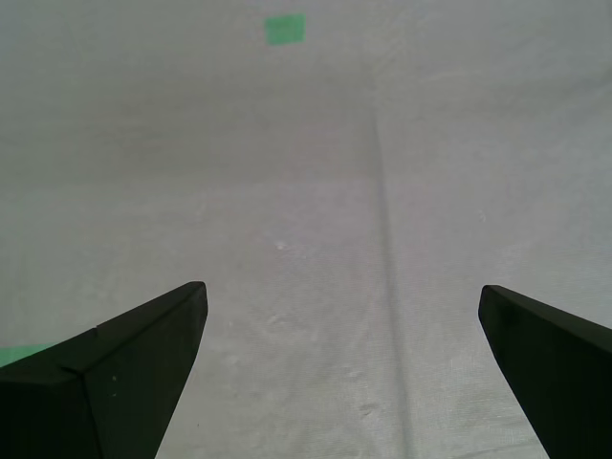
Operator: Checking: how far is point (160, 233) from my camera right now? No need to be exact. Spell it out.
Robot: Twenty-five centimetres
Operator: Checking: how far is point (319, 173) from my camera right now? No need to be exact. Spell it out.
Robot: Twenty-five centimetres
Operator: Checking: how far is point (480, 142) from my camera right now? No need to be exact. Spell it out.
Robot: Twenty-five centimetres
